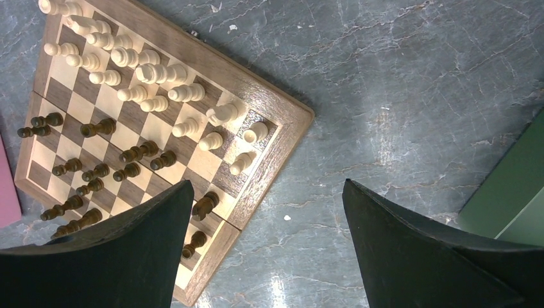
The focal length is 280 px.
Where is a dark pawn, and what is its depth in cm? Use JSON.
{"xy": [74, 202], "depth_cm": 33.4}
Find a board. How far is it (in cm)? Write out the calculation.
Location: (65, 94)
Edges: (36, 71), (254, 210)
Size in pixels = sqrt((254 - 36)**2 + (210 - 71)**2) = 259 px
Actual size ~ 28.6 cm
Distance from the camera = focal length * actual size / size in pixels = 280 * 28.6 / 259 = 30.9 cm
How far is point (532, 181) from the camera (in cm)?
19.3
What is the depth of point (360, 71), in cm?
24.8
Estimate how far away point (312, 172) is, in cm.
28.5
